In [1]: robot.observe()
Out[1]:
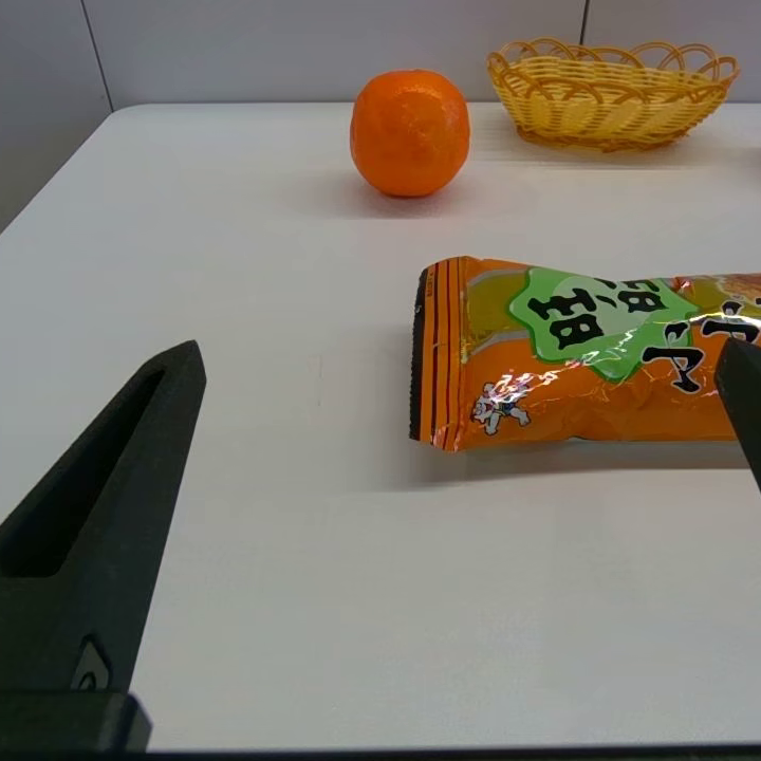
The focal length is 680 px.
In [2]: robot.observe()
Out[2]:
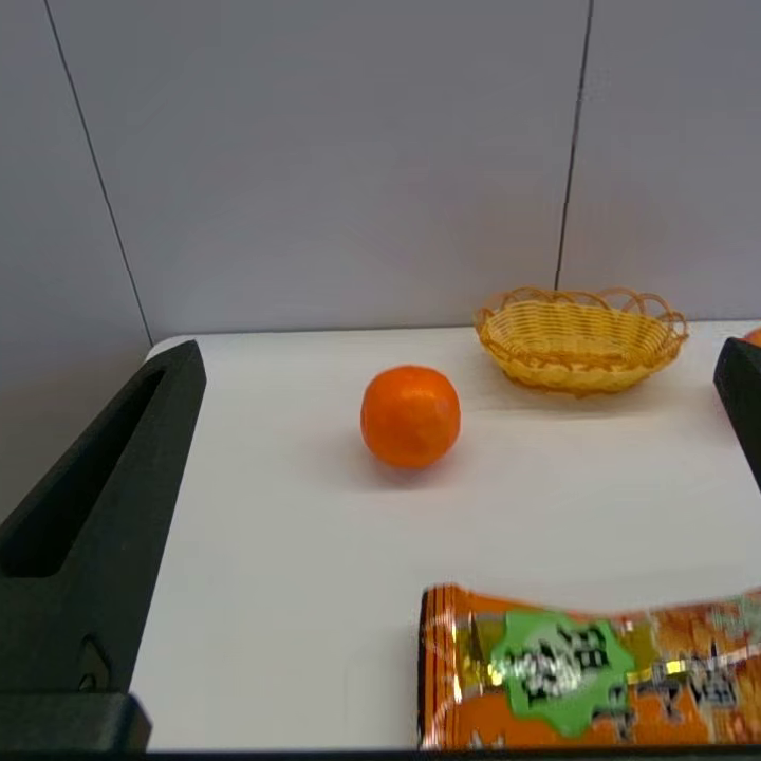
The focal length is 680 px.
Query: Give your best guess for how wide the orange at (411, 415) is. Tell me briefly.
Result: 7.3 cm, roughly.
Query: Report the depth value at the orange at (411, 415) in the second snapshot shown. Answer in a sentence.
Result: The orange at (411, 415) in the second snapshot shown sits about 48.8 cm away.
